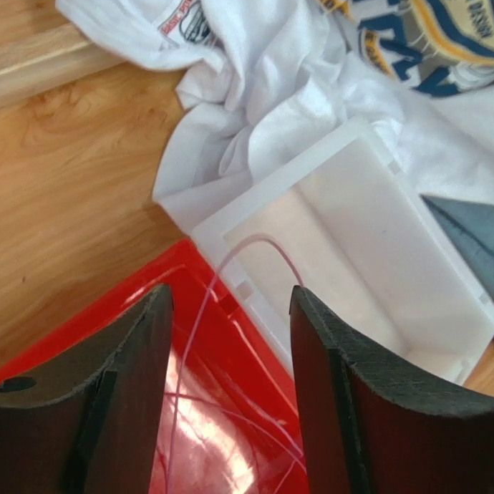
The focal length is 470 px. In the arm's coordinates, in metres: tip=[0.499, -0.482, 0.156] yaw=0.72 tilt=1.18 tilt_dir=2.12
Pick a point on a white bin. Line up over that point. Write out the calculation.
White bin: at (336, 206)
Where the gripper would land: (149, 329)
Error right in the picture ~ 0.109 m
Error up in the picture ~ 0.079 m
Picture right, in the arm's axes = (cos(yaw), sin(yaw)) = (cos(0.72), sin(0.72)) = (0.752, 0.659)
Picture up, in the arm's axes = (-sin(yaw), cos(yaw)) = (-0.659, 0.752)
Move = error right * picture right + error up * picture up = 0.109 * (0.752, 0.659) + 0.079 * (-0.659, 0.752) = (0.030, 0.131) m
Target = tip + move = (0.499, -0.482) + (0.030, 0.131) = (0.529, -0.351) m
Distance to move = sqrt(0.030**2 + 0.131**2) = 0.134 m
Lined up to begin with (within 0.02 m)? 0.134 >= 0.02, so no
